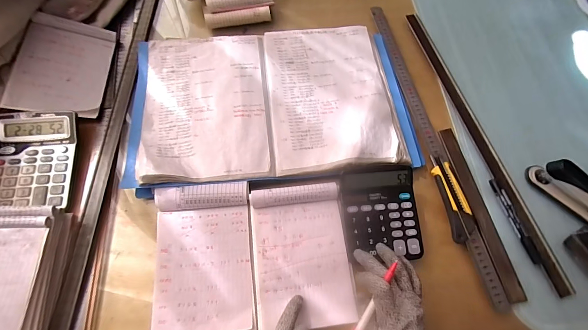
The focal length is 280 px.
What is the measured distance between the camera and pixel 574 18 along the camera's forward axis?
0.64 meters

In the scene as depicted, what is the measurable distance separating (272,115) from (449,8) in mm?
500

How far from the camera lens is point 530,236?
1.458 ft

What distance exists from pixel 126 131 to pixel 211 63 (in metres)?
0.20

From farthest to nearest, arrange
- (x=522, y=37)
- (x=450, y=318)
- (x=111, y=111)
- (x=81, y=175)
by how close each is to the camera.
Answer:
1. (x=522, y=37)
2. (x=111, y=111)
3. (x=81, y=175)
4. (x=450, y=318)

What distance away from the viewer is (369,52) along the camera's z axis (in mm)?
557

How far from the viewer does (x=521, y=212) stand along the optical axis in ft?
1.51

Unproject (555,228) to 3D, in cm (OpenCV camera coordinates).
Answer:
(42.5, 10.3, 46.3)

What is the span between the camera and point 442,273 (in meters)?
0.44

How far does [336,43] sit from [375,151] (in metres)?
0.25

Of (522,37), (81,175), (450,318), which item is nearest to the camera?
(450,318)

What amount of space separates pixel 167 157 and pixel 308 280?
0.29 meters

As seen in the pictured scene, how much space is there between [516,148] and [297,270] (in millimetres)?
451

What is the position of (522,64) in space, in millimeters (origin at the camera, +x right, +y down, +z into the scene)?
(472, -207, 588)

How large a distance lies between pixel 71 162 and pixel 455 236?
627 millimetres

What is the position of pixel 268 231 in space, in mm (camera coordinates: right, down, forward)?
(-39, 101, 429)

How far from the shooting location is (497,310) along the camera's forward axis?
1.351 ft

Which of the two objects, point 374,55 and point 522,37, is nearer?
point 374,55

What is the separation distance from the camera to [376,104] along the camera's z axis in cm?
50.3

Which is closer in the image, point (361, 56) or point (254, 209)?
point (254, 209)

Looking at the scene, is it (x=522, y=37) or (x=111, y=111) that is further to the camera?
(x=522, y=37)

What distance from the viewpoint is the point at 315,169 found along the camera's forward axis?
1.499ft

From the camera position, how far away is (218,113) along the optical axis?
49.3cm
